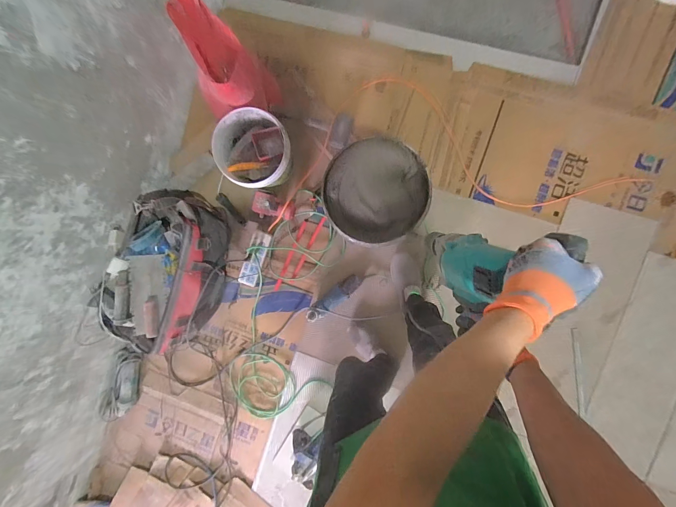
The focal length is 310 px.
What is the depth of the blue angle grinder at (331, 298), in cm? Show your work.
Endpoints: (306, 319), (362, 277)
Physical size ≈ 27.1 cm
Size in pixels = √((362 − 306)² + (319 − 277)²) = 70 px
Distance = focal length × physical size ÷ size in pixels = 310 × 27.1 ÷ 70 = 120.0 cm
